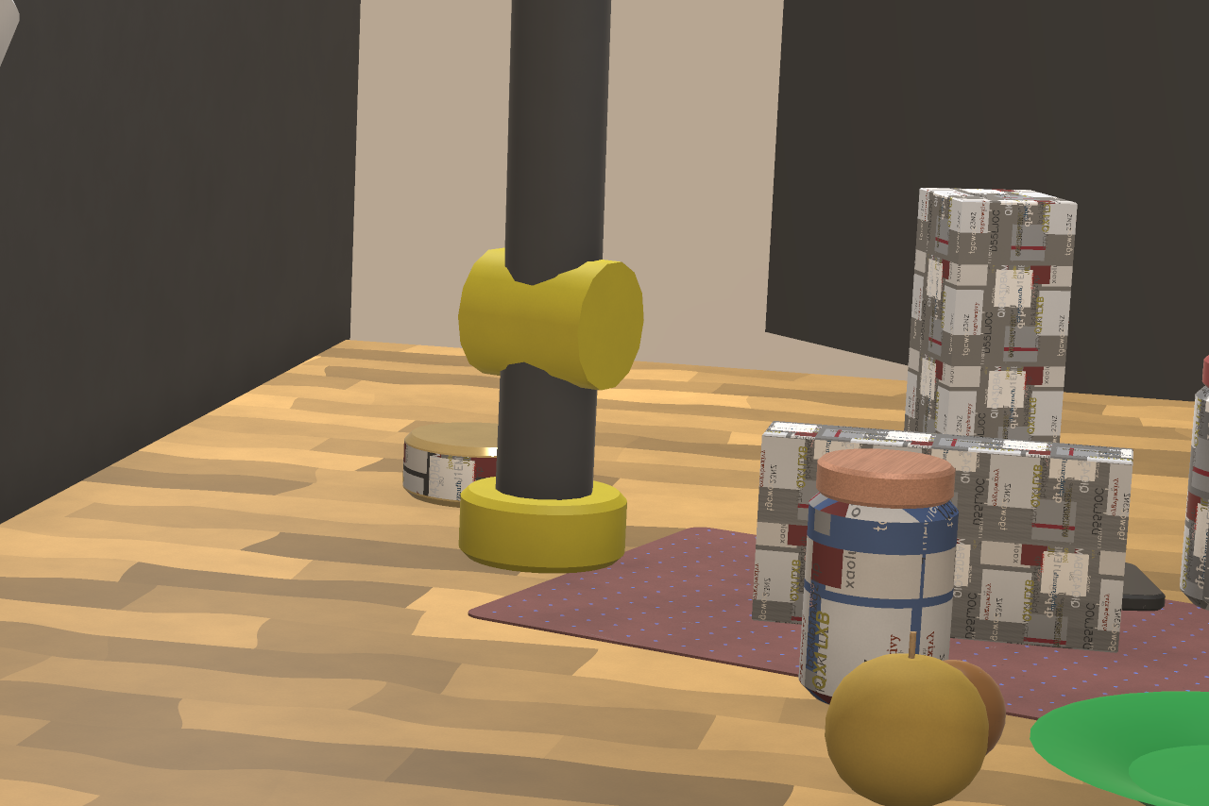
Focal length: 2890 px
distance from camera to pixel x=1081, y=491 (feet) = 4
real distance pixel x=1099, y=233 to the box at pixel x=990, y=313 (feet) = 15
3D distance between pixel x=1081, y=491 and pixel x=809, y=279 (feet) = 19
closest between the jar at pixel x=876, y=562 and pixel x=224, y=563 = jar at pixel x=876, y=562
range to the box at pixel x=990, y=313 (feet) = 5
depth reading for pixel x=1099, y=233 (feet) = 20
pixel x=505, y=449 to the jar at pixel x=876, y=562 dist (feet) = 1
